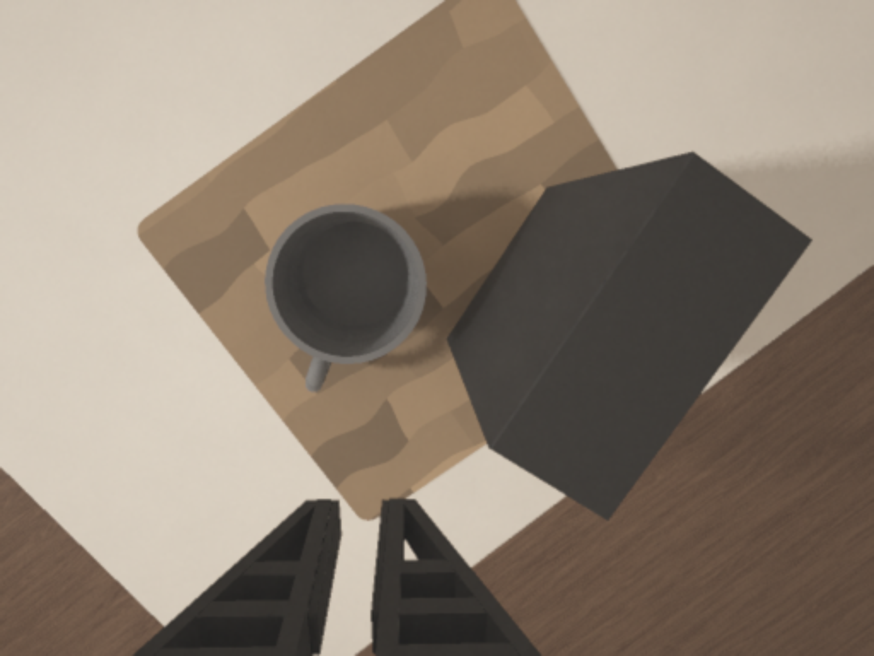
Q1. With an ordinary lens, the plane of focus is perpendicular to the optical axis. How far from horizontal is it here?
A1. 11°

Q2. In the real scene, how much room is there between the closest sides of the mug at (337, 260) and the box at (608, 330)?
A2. 1.2 inches

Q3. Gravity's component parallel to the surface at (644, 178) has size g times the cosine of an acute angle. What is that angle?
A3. 0°

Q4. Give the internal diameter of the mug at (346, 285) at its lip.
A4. 3.1 inches

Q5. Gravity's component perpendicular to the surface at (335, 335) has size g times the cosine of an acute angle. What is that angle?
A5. 85°

